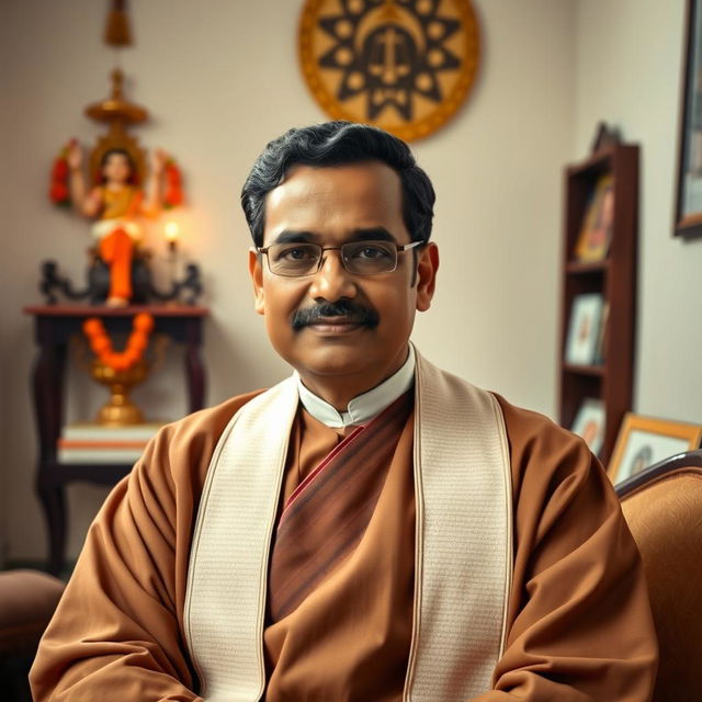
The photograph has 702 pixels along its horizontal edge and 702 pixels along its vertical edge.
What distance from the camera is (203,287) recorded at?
14.2 feet

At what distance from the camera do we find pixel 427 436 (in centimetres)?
155

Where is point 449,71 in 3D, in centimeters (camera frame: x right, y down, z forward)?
(48, -136, 434)

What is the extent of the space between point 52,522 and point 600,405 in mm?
2453

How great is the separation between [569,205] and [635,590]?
9.85ft

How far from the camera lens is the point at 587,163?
12.4 feet

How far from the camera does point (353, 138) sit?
4.86 ft

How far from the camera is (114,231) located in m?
4.05

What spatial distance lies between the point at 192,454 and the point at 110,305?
2562mm

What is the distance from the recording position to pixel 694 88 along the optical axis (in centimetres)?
290

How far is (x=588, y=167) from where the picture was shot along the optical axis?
3801mm

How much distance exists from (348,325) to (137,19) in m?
3.34

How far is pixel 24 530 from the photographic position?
170 inches

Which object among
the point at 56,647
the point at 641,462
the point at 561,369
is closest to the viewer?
the point at 56,647

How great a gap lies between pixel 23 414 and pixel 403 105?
2367 millimetres

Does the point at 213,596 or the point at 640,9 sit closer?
the point at 213,596

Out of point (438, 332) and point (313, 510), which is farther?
point (438, 332)

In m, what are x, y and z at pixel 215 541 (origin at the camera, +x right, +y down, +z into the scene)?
(-0.23, 0.33, 1.53)

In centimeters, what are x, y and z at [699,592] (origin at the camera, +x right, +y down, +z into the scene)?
(57, 40, 147)

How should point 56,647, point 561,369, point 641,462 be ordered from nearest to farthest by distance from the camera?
1. point 56,647
2. point 641,462
3. point 561,369

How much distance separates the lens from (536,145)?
4.38 metres

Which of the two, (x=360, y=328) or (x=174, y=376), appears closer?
(x=360, y=328)

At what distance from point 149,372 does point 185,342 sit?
35 cm
